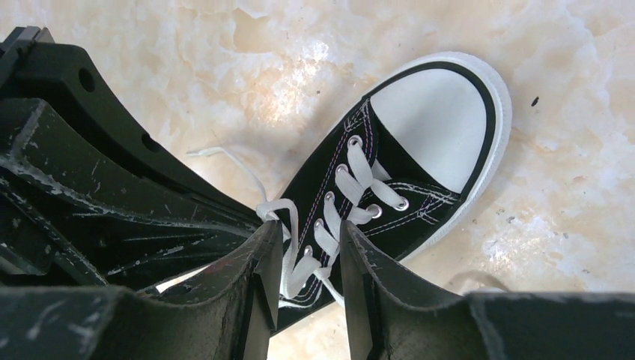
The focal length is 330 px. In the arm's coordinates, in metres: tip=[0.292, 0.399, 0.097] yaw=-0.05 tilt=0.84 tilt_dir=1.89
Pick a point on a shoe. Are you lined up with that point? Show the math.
Shoe: at (395, 174)
Spot straight below the gripper: (330, 214)
Gap right in the picture ≈ 0.032 m
Gap up in the picture ≈ 0.022 m
Picture right, in the arm's axes = (cos(yaw), sin(yaw)) = (cos(-0.05), sin(-0.05)) = (0.999, -0.050)
Picture up, in the arm's axes = (-sin(yaw), cos(yaw)) = (0.050, 0.999)
Move = gap right · picture right + gap up · picture up = 0.032 · (0.999, -0.050) + 0.022 · (0.050, 0.999) = (0.033, 0.020) m
Target = tip + move = (0.292, 0.399) + (0.033, 0.020) = (0.325, 0.419) m
Length of the move = √(0.033² + 0.020²) = 0.039 m
Lined up (within 0.02 m)? 0.039 ≥ 0.02, so no
